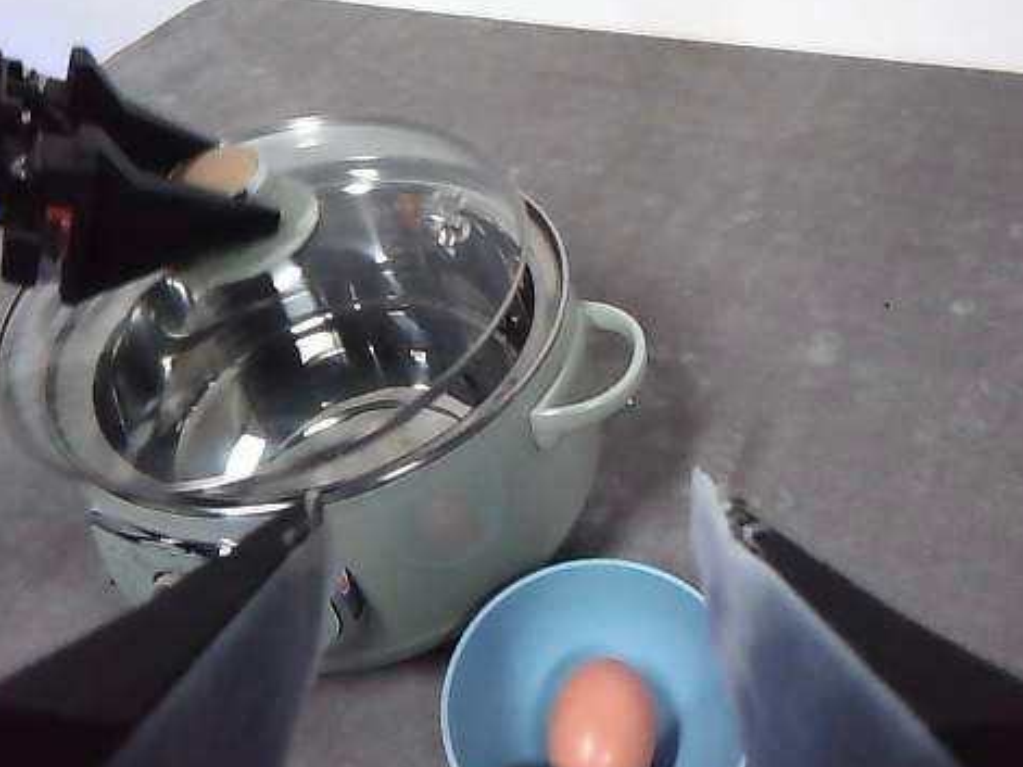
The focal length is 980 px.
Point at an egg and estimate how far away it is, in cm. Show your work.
Position in the image: (600, 726)
Edges: (558, 697), (654, 756)
Size in the image = sqrt((654 - 558)^2 + (756 - 697)^2) = 113 px
Actual size: about 4.3 cm
Depth = focal length * actual size / size in the image = 980 * 4.3 / 113 = 37.3 cm
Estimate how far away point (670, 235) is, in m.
0.662
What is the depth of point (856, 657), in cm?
8.8
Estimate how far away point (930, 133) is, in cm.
70.3
